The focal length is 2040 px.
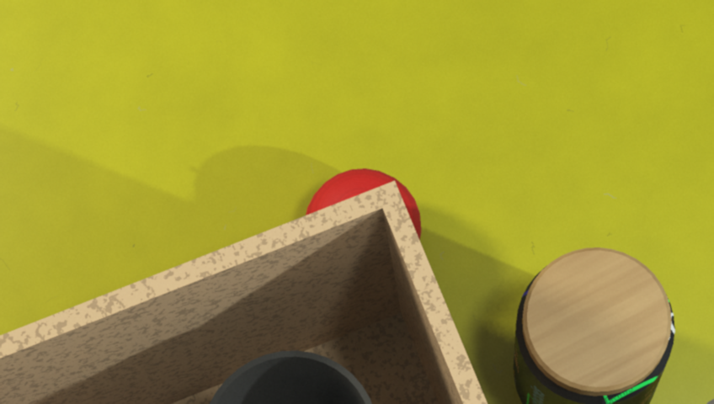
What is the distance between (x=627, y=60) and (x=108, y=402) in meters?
0.365

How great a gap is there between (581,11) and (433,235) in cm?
16.3

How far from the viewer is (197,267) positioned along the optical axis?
37.60 inches

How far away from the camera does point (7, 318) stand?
3.877ft

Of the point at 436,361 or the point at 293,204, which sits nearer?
the point at 436,361

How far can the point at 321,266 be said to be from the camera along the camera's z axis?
39.81 inches

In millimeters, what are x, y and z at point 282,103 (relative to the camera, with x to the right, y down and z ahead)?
(-44, -58, 1208)

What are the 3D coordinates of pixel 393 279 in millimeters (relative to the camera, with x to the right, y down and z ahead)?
(20, 42, 1090)

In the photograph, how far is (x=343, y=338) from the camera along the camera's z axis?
116.3 cm

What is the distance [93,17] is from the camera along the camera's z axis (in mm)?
1231

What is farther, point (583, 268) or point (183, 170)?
point (183, 170)

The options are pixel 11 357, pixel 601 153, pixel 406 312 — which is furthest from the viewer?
pixel 601 153

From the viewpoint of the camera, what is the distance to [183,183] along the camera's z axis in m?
1.198

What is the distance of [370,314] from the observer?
3.746 feet

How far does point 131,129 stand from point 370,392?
0.214 meters

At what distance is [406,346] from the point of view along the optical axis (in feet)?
3.805

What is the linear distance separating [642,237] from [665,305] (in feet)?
0.506
